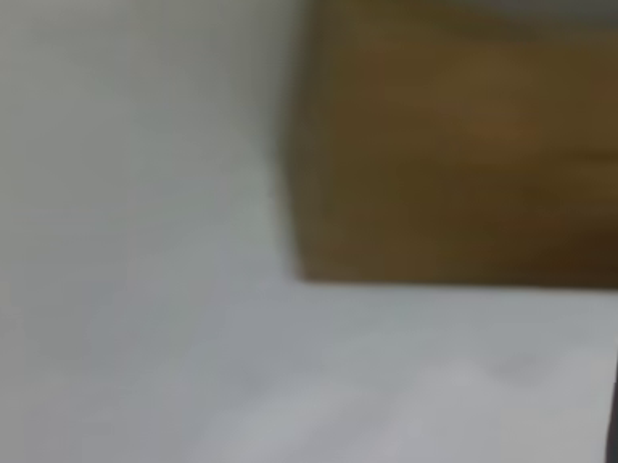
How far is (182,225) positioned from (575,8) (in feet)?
0.22

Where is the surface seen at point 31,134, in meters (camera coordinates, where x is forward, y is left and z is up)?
(0.141, 0.039, 0.014)

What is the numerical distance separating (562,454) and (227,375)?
0.06 meters

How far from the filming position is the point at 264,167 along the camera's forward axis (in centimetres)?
15.0

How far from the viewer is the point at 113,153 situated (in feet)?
0.47

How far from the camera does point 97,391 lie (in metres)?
0.16

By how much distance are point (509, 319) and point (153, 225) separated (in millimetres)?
62

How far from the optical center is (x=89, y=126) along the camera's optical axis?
0.14m

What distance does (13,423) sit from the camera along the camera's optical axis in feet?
0.54

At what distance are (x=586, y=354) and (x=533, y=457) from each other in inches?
0.91

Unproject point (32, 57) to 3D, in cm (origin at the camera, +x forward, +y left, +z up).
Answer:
(13.5, 3.7, 2.4)

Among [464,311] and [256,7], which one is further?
[464,311]

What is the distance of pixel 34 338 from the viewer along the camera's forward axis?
0.16 meters

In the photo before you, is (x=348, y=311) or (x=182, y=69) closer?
(x=182, y=69)

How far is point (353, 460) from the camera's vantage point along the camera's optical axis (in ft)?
0.58

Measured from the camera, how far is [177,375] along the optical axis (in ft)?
0.54

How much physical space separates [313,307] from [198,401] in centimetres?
2.5

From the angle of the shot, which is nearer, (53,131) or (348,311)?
(53,131)

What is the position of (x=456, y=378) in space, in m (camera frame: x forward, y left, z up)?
(0.170, -0.025, -0.025)

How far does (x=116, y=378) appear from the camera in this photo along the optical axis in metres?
0.16

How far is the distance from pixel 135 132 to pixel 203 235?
0.064ft
